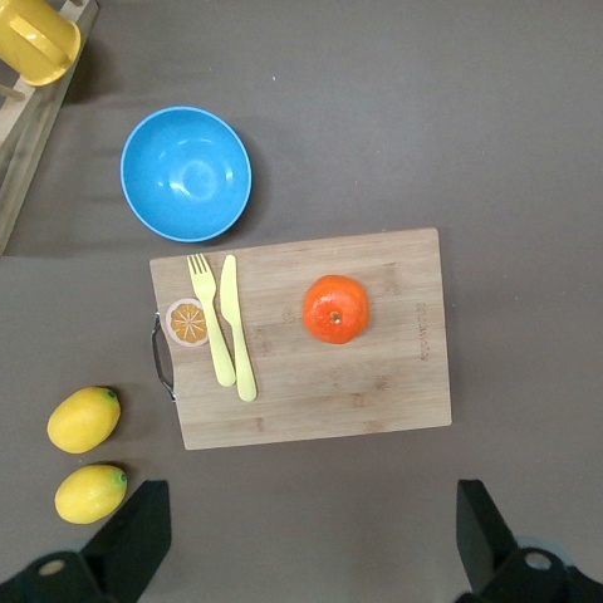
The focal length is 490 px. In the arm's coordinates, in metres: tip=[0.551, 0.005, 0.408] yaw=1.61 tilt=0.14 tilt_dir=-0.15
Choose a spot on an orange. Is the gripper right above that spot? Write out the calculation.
Orange: pixel (337, 302)
Where the gripper would land: (344, 292)
Gap right in the picture ≈ -0.007 m
Gap up in the picture ≈ -0.010 m
Picture right, in the arm's axes = (cos(yaw), sin(yaw)) = (cos(1.61), sin(1.61)) = (-0.039, 0.999)
Picture up, in the arm's axes = (-sin(yaw), cos(yaw)) = (-0.999, -0.039)
Move = gap right × picture right + gap up × picture up = -0.007 × (-0.039, 0.999) + (-0.010) × (-0.999, -0.039) = (0.010, -0.007) m
Target = tip + move = (0.551, 0.005) + (0.010, -0.007) = (0.561, -0.002) m
Distance to move = √(0.010² + (-0.007)²) = 0.012 m
Lined up (within 0.02 m)? 0.012 < 0.02, so yes
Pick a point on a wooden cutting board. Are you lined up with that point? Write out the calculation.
Wooden cutting board: pixel (382, 382)
Where the gripper would land: (344, 292)
Gap right in the picture ≈ 0.041 m
Gap up in the picture ≈ -0.119 m
Picture right, in the arm's axes = (cos(yaw), sin(yaw)) = (cos(1.61), sin(1.61)) = (-0.039, 0.999)
Picture up, in the arm's axes = (-sin(yaw), cos(yaw)) = (-0.999, -0.039)
Move = gap right × picture right + gap up × picture up = 0.041 × (-0.039, 0.999) + (-0.119) × (-0.999, -0.039) = (0.117, 0.046) m
Target = tip + move = (0.551, 0.005) + (0.117, 0.046) = (0.668, 0.051) m
Distance to move = √(0.117² + 0.046²) = 0.126 m
Lined up (within 0.02 m)? 0.126 ≥ 0.02, so no
